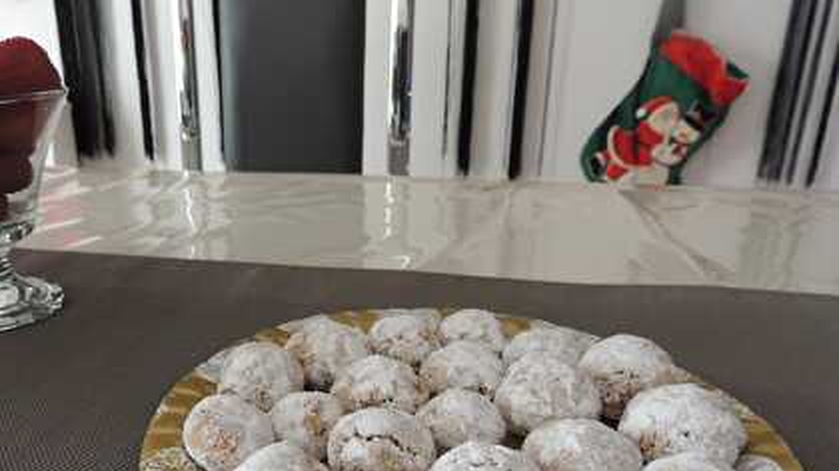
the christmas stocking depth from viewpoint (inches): 36
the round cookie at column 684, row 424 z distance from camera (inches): 12
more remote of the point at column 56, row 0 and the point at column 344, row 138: point at column 56, row 0
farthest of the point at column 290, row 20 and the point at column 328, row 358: point at column 290, row 20
